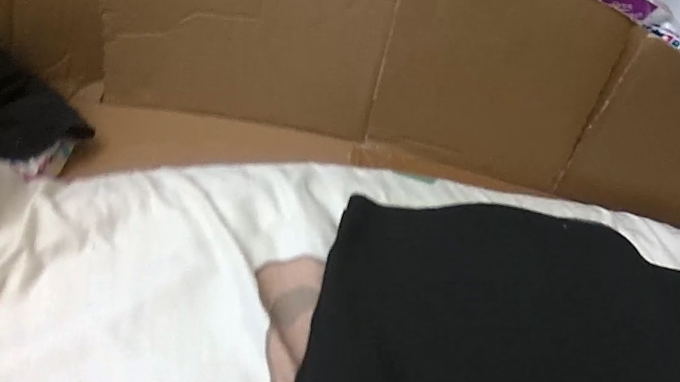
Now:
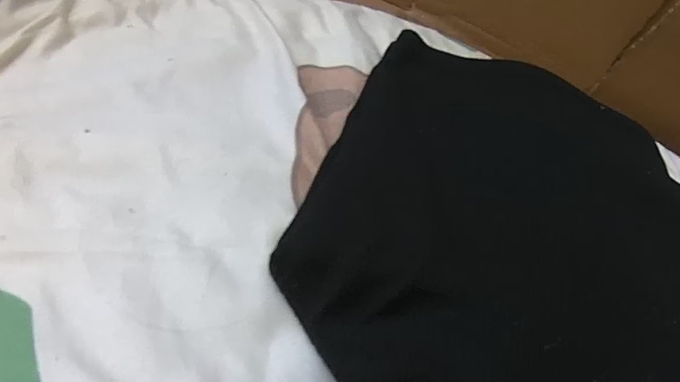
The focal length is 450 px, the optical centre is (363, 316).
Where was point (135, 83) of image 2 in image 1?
[110, 324]
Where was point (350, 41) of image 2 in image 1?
[304, 221]
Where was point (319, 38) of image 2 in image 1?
[275, 225]
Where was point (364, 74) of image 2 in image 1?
[321, 262]
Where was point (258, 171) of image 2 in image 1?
out of view
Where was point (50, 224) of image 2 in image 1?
out of view
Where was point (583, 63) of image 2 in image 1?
[544, 156]
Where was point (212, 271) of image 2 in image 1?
out of view
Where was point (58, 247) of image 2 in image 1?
out of view
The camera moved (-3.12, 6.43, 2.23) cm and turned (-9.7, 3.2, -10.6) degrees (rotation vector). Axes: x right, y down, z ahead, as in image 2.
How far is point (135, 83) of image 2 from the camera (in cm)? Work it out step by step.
Match in image 1: (110, 324)
Lens distortion: too large to triangulate
Depth by eye ≈ 19.6 cm
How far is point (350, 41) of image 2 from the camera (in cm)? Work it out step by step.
Match in image 1: (304, 221)
Lens distortion: too large to triangulate
Depth by eye ≈ 26.6 cm
